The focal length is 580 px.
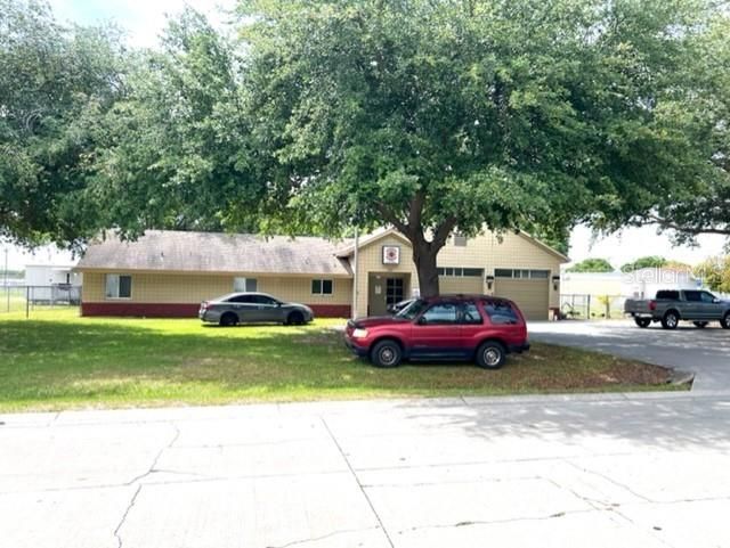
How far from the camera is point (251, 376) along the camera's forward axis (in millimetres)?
11820

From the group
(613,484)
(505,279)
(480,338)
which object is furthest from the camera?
(505,279)

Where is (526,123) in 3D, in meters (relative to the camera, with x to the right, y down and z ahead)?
(3.08, -2.87, 11.15)

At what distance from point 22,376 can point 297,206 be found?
6371 mm

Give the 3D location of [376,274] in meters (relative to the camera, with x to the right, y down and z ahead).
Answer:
(0.64, 0.00, 31.17)

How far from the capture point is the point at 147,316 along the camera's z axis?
2914cm

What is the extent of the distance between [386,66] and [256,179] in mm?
3795

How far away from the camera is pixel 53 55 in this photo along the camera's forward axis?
1459 centimetres

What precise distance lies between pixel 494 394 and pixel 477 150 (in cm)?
495

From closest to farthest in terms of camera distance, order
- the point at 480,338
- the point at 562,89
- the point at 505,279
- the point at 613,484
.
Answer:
the point at 613,484 < the point at 562,89 < the point at 480,338 < the point at 505,279

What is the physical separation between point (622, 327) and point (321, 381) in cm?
2053

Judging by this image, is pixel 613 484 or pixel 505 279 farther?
pixel 505 279

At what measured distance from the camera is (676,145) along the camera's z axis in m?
12.0

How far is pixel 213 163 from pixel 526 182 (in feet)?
20.9

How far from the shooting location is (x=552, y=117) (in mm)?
11031

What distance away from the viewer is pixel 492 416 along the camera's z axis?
343 inches

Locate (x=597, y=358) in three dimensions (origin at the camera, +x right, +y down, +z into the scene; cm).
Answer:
(608, 221, 1529)

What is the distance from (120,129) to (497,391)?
10.4 meters

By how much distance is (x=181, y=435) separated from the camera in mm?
7398

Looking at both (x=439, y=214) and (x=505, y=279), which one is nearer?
(x=439, y=214)

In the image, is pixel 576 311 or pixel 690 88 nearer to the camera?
pixel 690 88

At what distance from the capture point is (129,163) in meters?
13.1

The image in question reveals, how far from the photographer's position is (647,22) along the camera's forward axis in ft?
39.3
